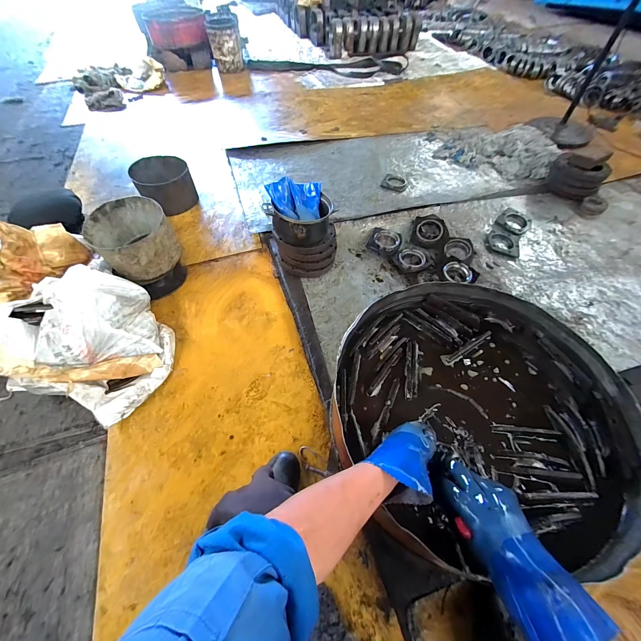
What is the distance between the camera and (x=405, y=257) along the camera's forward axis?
1367 mm

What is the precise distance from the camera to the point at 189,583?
0.686 feet

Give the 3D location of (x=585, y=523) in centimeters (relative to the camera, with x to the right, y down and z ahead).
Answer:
(44.5, 34.1, 48.1)

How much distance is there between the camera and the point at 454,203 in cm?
158.0

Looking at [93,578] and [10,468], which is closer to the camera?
[93,578]

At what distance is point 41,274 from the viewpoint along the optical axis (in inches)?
37.71

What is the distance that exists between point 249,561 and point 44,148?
277.4 centimetres

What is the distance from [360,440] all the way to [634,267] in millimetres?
2018

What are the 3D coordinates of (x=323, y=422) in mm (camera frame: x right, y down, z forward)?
(8, 332, 935)

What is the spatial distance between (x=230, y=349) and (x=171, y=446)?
36.9 cm

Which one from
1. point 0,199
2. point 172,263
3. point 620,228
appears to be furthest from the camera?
point 620,228

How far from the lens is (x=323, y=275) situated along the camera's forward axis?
1280 mm

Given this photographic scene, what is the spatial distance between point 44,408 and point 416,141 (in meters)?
2.477

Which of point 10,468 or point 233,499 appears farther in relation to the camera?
point 10,468

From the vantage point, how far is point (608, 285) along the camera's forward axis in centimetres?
146.0

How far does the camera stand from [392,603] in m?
0.678

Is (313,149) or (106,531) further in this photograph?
(313,149)

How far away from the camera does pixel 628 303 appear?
138.0 cm

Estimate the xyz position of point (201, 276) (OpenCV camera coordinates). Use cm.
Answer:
(-54.2, -19.9, 130.7)

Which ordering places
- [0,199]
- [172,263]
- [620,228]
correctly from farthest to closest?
1. [620,228]
2. [0,199]
3. [172,263]

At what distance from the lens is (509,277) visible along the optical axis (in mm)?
1360

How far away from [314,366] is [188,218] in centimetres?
110.7

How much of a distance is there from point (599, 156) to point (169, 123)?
283.0 cm
